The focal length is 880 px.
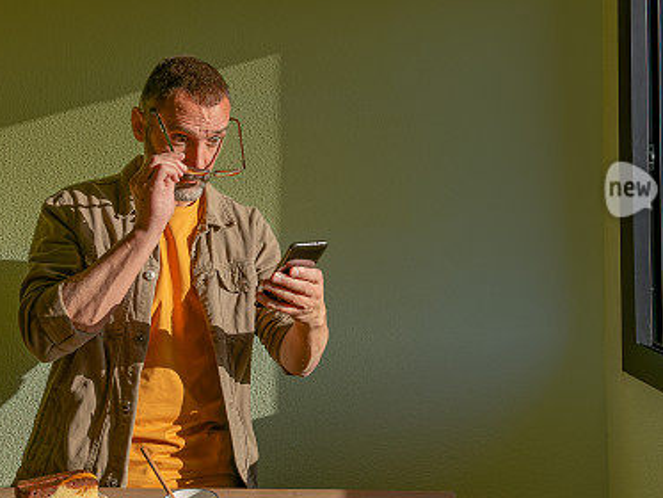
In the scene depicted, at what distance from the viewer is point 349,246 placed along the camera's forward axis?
7.99 ft

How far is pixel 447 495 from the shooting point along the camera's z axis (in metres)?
1.67

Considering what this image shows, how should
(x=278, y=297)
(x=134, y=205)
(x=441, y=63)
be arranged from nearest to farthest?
(x=278, y=297)
(x=134, y=205)
(x=441, y=63)

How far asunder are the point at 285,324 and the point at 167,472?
0.40 meters

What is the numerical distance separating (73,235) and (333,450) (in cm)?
97

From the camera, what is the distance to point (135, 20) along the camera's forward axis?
240 cm

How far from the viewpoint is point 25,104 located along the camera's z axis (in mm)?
2413

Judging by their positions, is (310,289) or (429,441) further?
(429,441)

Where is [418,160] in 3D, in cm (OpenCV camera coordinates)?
(24, -24, 242)

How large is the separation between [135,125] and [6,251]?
697 millimetres

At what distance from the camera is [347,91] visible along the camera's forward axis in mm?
2403

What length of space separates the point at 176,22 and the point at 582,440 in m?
1.59

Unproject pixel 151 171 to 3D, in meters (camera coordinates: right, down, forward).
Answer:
(-0.36, -0.15, 1.74)

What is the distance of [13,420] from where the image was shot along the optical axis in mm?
2466

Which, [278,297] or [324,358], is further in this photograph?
[324,358]

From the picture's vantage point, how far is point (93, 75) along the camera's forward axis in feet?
7.90

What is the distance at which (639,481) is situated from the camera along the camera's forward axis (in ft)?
7.32

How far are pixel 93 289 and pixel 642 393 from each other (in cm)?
133

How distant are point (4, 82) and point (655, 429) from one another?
1900 millimetres

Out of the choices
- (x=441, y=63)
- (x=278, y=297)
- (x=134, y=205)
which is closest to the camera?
(x=278, y=297)

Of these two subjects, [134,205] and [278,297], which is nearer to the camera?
[278,297]

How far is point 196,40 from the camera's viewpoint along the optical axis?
94.3 inches

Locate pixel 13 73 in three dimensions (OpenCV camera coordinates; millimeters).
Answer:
(-891, -490, 2407)
